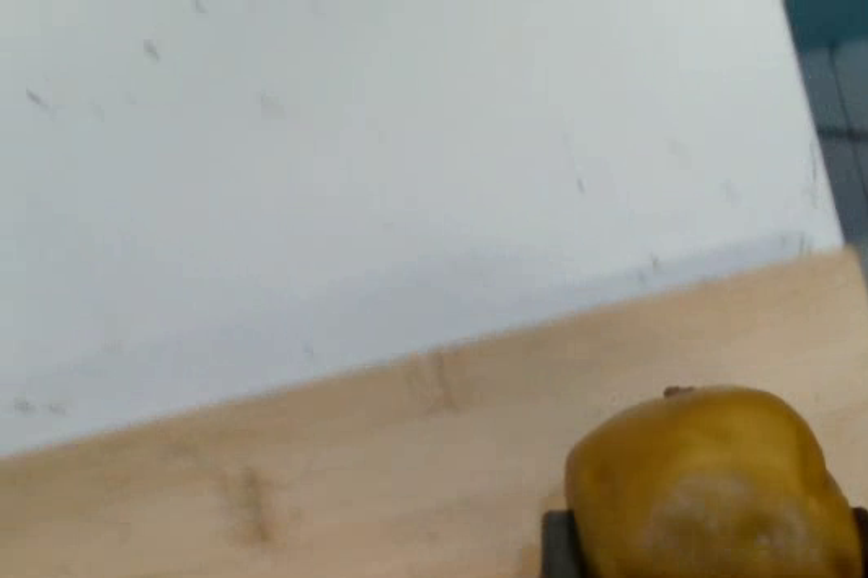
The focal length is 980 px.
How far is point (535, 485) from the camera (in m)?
0.286
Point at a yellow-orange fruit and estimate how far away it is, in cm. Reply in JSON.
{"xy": [718, 549], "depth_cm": 15.7}
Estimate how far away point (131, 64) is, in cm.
34.2
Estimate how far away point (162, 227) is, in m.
0.332
